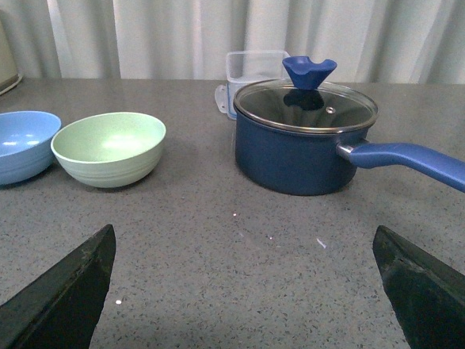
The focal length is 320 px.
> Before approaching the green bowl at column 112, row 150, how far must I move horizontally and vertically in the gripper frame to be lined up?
left 144 mm, down 130 mm
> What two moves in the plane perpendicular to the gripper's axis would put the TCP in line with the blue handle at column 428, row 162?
right 165 mm, down 55 mm
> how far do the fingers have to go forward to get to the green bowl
roughly 302 mm
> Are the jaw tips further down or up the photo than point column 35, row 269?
up
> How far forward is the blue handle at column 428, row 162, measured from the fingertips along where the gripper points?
roughly 142 mm
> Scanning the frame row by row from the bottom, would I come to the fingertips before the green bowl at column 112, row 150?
yes
